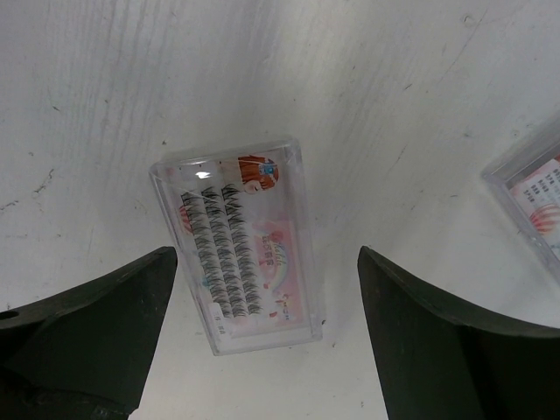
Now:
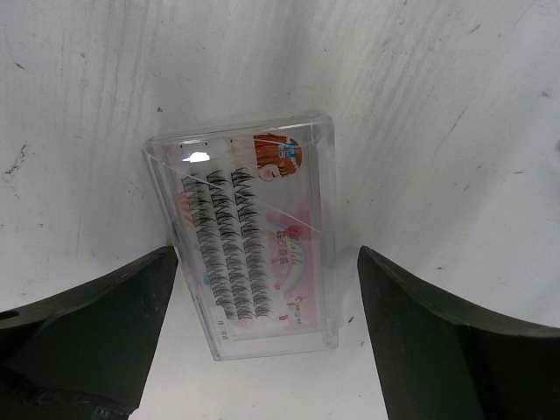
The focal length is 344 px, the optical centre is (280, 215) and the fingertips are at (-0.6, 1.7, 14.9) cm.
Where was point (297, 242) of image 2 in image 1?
[280, 245]
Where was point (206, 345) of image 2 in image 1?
[206, 341]
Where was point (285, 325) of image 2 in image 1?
[275, 322]
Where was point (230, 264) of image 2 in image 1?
[224, 267]
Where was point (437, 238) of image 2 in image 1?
[394, 248]
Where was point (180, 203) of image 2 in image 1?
[180, 215]
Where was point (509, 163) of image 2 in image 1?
[445, 188]
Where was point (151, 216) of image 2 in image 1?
[154, 228]
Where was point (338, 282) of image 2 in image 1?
[318, 281]
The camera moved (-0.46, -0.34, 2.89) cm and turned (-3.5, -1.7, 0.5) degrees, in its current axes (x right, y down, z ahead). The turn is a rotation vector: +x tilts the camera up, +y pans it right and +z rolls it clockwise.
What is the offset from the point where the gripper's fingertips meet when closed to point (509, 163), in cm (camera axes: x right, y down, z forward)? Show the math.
Match in image 1: (445, 188)
Lens distortion: small
Without the rotation = (445, 188) rotated by (3.5, 1.7, -0.5) degrees = (459, 165)
Parallax in x = 459 - 509 = -50 px
Pixels from centre = 459 - 280 = 179 px
Depth = (focal length * move right - pixels from centre * move ahead) / parallax = (344 * (-0.46) - 179 * 2.89) / (-50) = (-158.24 - 517.31) / (-50) = -675.55 / (-50) = 13.5 cm
Right of the camera = (x - centre x) * depth / focal length = (509 - 280) * 13.5 / 344 = 9.0 cm
Down from the camera = (y - centre y) * depth / focal length = (163 - 215) * 13.5 / 344 = -2.0 cm
From the fingertips = (right, down, depth) - fingertips = (9.0, -2.0, 13.5) - (-0.6, 1.7, 14.9) = (9.6, -3.7, -1.4) cm
Would the fingertips close on that exact spot? no
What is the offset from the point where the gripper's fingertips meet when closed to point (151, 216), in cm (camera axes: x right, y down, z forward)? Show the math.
Match in image 1: (154, 228)
Lens distortion: small, but there's too little parallax to triangulate reliably
Depth ~ 13.6 cm
Right of the camera = (x - centre x) * depth / focal length = (151 - 280) * 13.6 / 344 = -5.1 cm
Down from the camera = (y - centre y) * depth / focal length = (216 - 215) * 13.6 / 344 = 0.0 cm
From the fingertips = (right, down, depth) - fingertips = (-5.1, 0.0, 13.6) - (-0.6, 1.7, 14.9) = (-4.5, -1.7, -1.3) cm
Would the fingertips close on that exact spot? no
